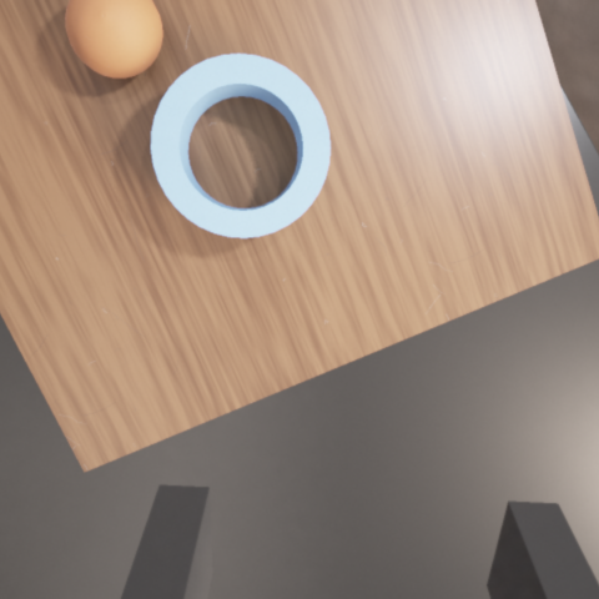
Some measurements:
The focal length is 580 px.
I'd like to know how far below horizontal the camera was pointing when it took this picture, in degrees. 79 degrees
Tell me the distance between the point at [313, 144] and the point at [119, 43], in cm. 12.7cm
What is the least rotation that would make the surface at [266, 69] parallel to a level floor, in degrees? 0 degrees
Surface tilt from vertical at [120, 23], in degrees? 70 degrees
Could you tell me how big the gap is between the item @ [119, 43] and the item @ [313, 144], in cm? 2.2cm
